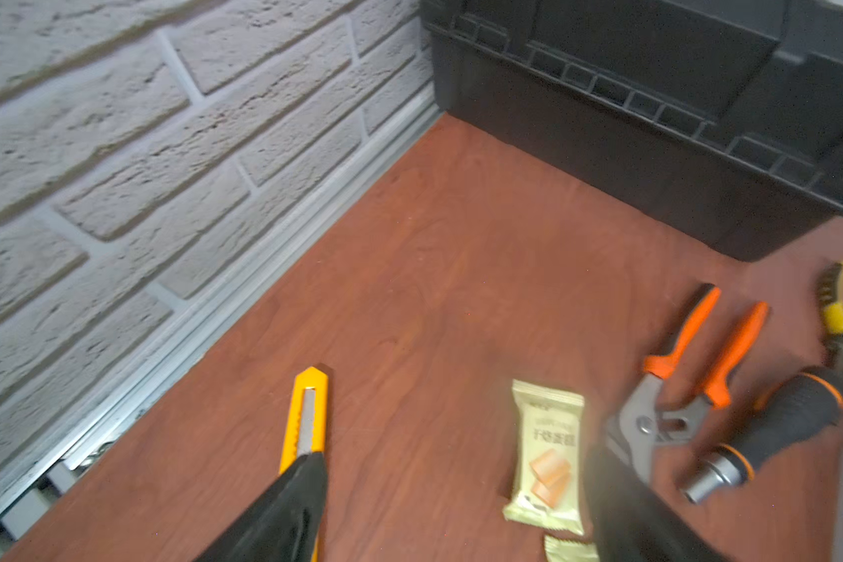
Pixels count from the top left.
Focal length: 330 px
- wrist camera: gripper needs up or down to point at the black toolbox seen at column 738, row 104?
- Up.
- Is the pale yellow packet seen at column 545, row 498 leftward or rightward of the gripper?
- Right.
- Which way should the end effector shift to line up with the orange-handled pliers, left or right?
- Right.
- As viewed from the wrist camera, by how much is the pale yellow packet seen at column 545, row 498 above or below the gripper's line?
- Down 135 mm.
